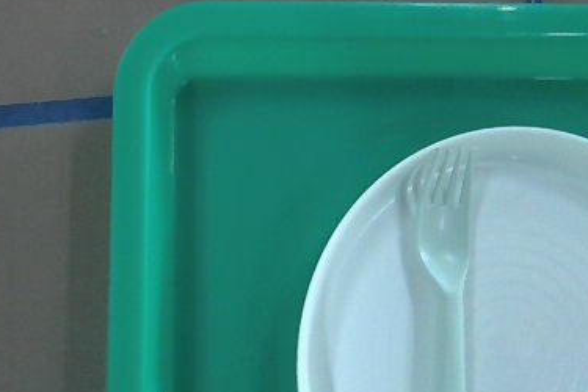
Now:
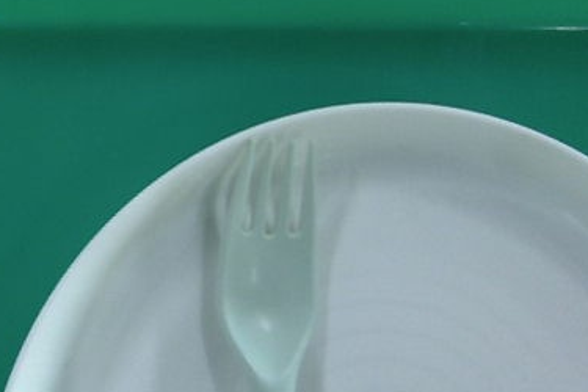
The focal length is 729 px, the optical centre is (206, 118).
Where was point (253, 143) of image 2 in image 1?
[437, 153]
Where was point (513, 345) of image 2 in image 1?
[584, 271]
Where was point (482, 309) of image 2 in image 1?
[565, 250]
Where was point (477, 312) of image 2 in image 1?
[562, 251]
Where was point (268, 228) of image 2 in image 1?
[444, 202]
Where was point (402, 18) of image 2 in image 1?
[514, 71]
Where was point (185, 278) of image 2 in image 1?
[393, 231]
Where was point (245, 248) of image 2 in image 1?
[428, 213]
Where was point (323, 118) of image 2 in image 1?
[478, 135]
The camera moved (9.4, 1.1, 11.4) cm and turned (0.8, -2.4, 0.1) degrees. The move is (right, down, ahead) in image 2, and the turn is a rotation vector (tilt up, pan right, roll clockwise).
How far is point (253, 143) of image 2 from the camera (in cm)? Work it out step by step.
In image 1: (437, 153)
Lens distortion: small
Without the rotation = (437, 153) rotated by (-0.8, 2.4, -0.1) degrees = (471, 163)
Disparity in x = 471 - 253 = 218 px
Pixels from centre = 471 - 206 = 265 px
Depth = (focal length · move right - pixels from centre · move ahead) / disparity = (729 · 9.4 - 265 · 11.4) / 218 = (6852.6 - 3021) / 218 = 3831.6 / 218 = 17.6 cm
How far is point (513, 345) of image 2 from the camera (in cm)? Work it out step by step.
In image 1: (584, 271)
Lens distortion: small
Without the rotation = (584, 271) rotated by (-0.8, 2.4, -0.1) degrees = (625, 285)
Disparity in x = 625 - 513 = 112 px
Pixels from centre = 625 - 206 = 419 px
Depth = (focal length · move right - pixels from centre · move ahead) / disparity = (729 · 9.4 - 419 · 11.4) / 112 = (6852.6 - 4776.6) / 112 = 2076 / 112 = 18.5 cm
